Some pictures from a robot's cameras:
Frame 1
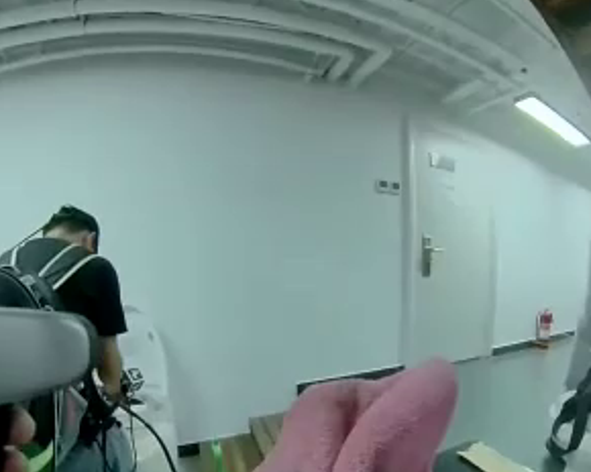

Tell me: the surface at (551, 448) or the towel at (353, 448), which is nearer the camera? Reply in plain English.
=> In the depth comparison of the surface at (551, 448) and the towel at (353, 448), the closer one is the towel at (353, 448).
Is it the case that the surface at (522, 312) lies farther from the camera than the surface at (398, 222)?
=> Yes.
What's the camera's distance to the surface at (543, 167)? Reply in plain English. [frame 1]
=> The surface at (543, 167) sits 2.97 m from the camera.
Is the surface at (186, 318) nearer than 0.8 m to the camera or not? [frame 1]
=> No.
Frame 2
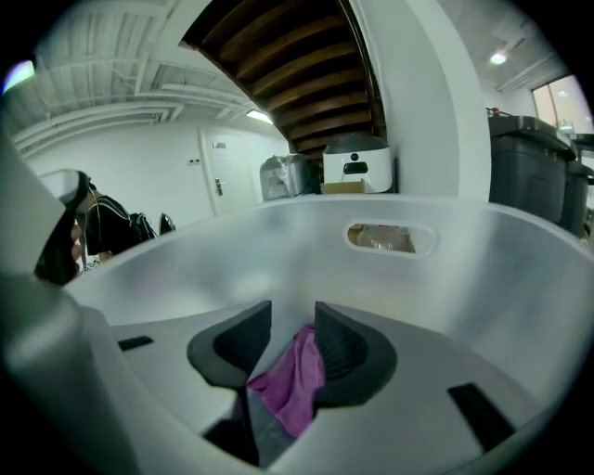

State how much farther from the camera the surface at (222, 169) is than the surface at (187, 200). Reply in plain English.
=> How much farther the surface at (222, 169) is than the surface at (187, 200) from the camera: 0.47 m.
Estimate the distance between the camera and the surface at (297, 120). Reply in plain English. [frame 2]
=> The distance between the camera and the surface at (297, 120) comes out to 1.51 m.
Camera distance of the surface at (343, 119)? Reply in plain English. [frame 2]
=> The surface at (343, 119) sits 1.42 m from the camera.
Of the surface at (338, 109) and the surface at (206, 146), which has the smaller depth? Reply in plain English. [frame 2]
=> Measured from the camera, the closer of the surface at (338, 109) and the surface at (206, 146) is the surface at (338, 109).
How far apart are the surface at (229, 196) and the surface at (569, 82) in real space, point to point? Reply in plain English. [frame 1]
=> The distance separating the surface at (229, 196) and the surface at (569, 82) is roughly 2.76 m.
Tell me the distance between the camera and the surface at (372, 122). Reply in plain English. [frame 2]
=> The surface at (372, 122) sits 1.32 m from the camera.
